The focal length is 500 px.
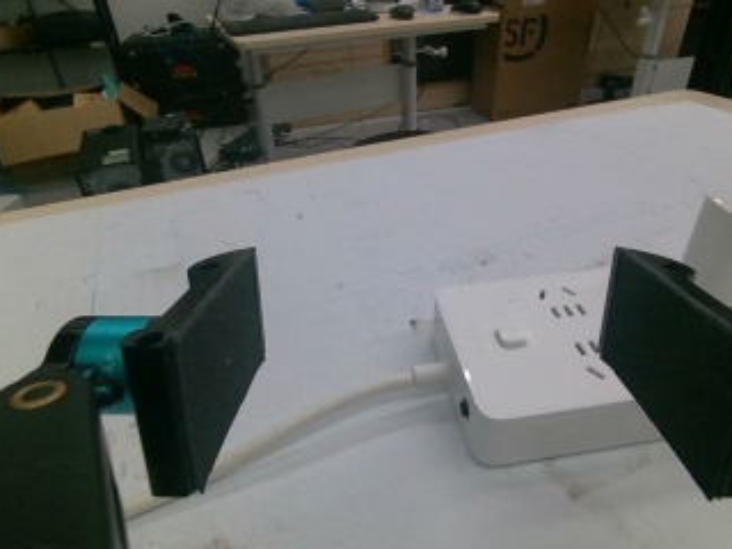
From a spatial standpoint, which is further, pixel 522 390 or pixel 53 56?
pixel 53 56

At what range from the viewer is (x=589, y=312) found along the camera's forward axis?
23.1 centimetres

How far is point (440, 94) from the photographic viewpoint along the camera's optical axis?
266.9 centimetres

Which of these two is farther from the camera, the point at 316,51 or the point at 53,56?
the point at 53,56

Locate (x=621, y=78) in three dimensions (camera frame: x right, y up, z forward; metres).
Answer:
(1.389, 1.064, 2.626)

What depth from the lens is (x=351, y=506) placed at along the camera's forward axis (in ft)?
0.628

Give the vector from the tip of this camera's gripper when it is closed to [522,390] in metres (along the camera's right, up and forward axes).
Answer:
(0.047, -0.038, 0.082)

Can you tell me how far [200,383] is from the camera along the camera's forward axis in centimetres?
7.4

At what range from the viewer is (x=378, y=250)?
0.342m

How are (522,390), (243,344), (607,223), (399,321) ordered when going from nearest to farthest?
(243,344)
(522,390)
(399,321)
(607,223)

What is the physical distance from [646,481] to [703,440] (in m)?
0.141

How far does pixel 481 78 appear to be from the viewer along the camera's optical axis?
259.9 centimetres

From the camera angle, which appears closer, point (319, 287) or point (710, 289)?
point (710, 289)

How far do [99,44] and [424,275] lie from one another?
113.96 inches

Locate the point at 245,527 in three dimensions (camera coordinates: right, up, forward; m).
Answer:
(-0.045, -0.095, 0.188)

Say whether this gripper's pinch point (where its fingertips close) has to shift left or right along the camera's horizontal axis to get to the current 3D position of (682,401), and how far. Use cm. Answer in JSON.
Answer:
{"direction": "right", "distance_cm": 3.8}

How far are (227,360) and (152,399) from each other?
0.017 metres

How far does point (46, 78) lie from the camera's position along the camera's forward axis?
2686 millimetres

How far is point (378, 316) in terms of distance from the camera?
0.284m

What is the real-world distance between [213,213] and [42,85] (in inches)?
116.06

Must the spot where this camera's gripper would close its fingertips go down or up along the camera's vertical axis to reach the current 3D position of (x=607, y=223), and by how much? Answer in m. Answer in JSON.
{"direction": "up", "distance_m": 0.045}

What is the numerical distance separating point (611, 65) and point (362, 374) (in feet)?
9.700

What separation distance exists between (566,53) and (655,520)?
110.23 inches

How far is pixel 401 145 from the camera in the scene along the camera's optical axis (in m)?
0.506

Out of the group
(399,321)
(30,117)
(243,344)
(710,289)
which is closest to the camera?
(243,344)

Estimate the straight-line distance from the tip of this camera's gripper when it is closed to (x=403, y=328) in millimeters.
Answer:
164

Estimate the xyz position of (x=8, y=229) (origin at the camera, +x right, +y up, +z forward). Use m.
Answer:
(-0.280, 0.035, 0.401)
